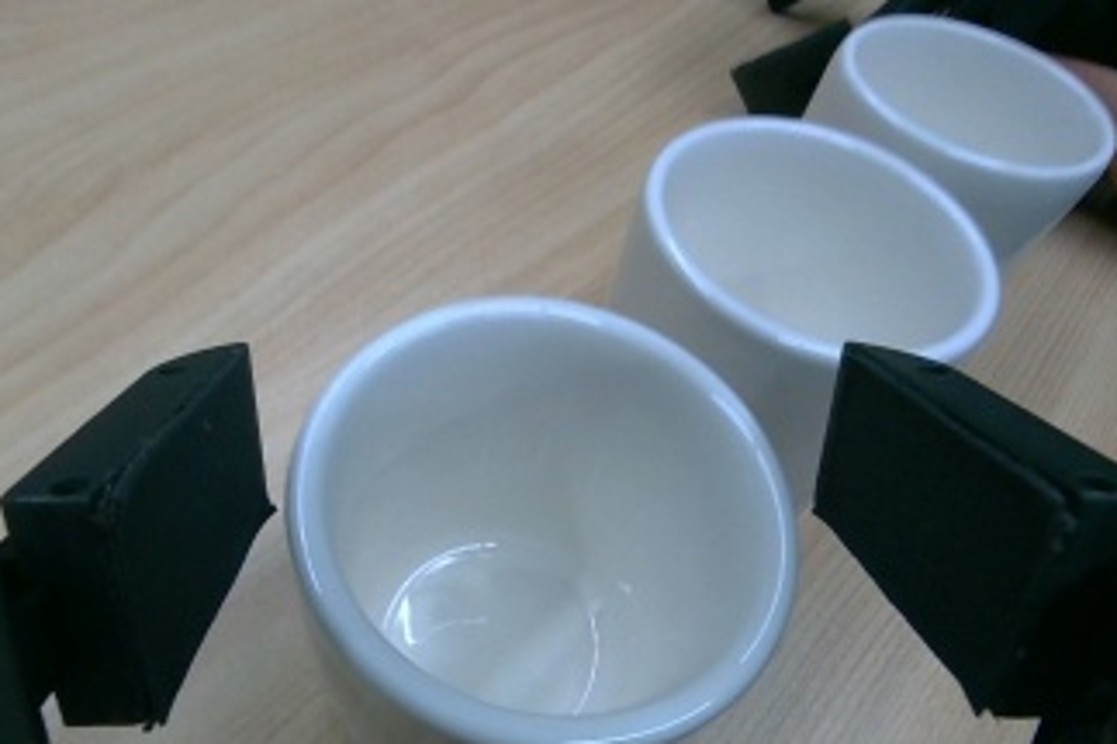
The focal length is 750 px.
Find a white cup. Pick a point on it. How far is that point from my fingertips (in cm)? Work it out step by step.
Where the fingertips would meet: at (531, 383), depth ≈ 10.8 cm
White cup: at (541, 510), depth ≈ 14.4 cm
Ahead = object depth - fingertip depth = 14.4 - 10.8 = 3.6 cm
Right of the fingertips ≈ 0.3 cm
Down from the fingertips ≈ 2.3 cm
Straight-line distance = √(ahead² + right² + down²) = √(3.6² + 0.3² + 2.3²) = 4.3 cm
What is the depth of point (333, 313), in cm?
19.6
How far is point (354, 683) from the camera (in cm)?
8.3
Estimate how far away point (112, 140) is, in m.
0.224
